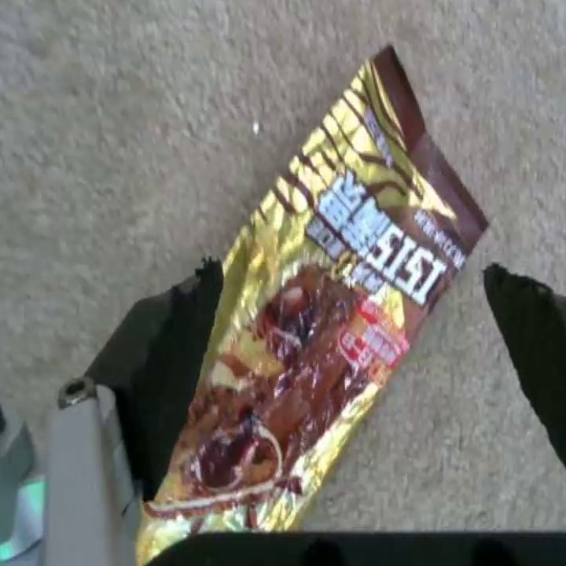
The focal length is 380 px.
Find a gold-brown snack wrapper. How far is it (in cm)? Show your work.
Position in the image: (326, 314)
Edge pixels: (225, 280), (385, 384)
Size in pixels = sqrt((385 - 225)**2 + (384 - 280)**2) = 191 px
True size ~ 6.7 cm
Distance = focal length * true size / size in pixels = 380 * 6.7 / 191 = 13.3 cm
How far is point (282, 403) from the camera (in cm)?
13.5
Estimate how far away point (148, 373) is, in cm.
8.5
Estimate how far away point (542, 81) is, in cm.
18.2
